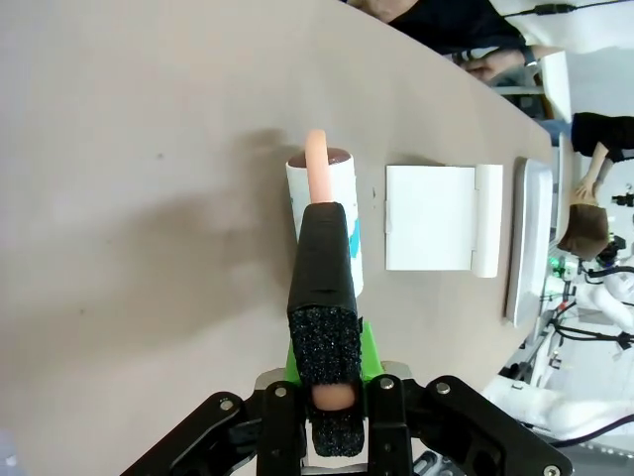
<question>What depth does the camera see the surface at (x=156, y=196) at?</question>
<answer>18.6 centimetres.</answer>
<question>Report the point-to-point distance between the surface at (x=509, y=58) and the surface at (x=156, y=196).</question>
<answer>73.0 centimetres.</answer>
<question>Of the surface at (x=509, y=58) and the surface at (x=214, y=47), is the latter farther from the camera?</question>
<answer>No.</answer>
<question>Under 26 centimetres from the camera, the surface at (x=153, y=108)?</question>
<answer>Yes.</answer>
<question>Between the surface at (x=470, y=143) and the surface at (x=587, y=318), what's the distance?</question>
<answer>261.0 centimetres.</answer>
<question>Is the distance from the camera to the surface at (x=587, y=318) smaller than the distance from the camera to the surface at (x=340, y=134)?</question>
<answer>No.</answer>
